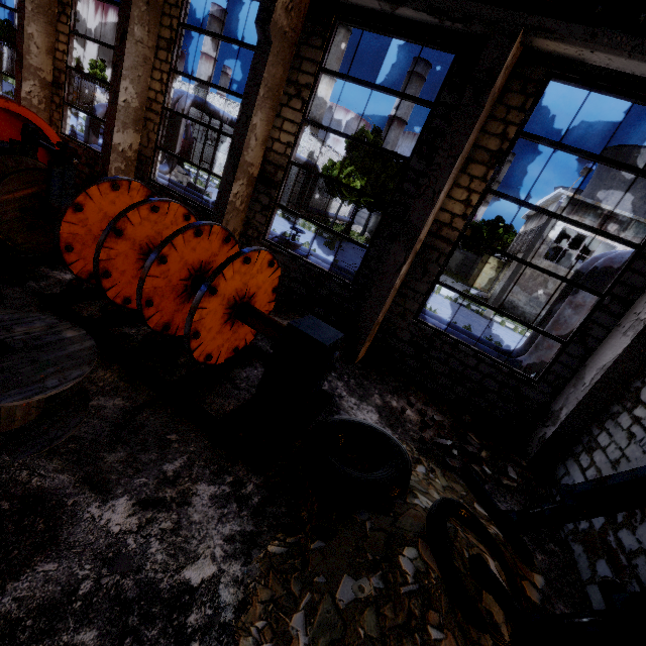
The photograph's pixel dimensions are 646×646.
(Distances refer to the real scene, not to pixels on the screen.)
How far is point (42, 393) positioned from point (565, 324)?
11062 millimetres

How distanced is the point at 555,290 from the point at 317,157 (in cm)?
2607

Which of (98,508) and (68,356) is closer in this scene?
(98,508)

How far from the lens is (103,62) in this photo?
65.1 m

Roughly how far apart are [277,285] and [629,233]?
28.7m

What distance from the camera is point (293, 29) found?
7094 mm

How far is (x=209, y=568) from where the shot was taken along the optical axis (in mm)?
2820

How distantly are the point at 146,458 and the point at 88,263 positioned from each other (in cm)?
365

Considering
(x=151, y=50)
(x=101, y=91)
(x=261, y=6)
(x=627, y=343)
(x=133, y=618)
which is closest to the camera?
(x=133, y=618)

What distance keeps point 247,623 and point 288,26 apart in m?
9.79

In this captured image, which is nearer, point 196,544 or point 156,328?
point 196,544

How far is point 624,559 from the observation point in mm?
3877

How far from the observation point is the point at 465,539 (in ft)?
11.0

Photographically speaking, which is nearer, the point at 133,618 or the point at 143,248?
the point at 133,618

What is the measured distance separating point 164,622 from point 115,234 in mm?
4415

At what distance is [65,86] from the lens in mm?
10711

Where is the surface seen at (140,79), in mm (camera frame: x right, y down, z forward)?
(-5094, -6816, 9031)

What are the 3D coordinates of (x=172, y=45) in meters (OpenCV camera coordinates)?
(-4.08, -7.49, 8.73)

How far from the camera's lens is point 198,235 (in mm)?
4582

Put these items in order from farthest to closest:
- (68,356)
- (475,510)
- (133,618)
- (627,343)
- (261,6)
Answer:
(261,6) → (627,343) → (475,510) → (68,356) → (133,618)

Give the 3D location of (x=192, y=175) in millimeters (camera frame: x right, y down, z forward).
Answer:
(-12444, -14078, 30750)

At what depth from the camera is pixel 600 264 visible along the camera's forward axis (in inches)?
334

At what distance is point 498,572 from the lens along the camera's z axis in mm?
3314
